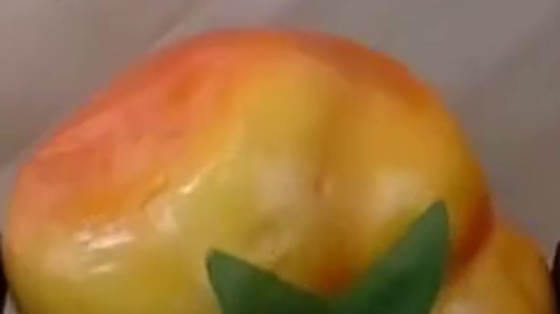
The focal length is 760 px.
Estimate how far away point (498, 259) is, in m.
0.091
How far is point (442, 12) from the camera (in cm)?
14.1
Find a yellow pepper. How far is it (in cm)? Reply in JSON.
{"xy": [263, 157], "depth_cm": 8.4}
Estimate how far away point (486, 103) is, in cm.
14.4
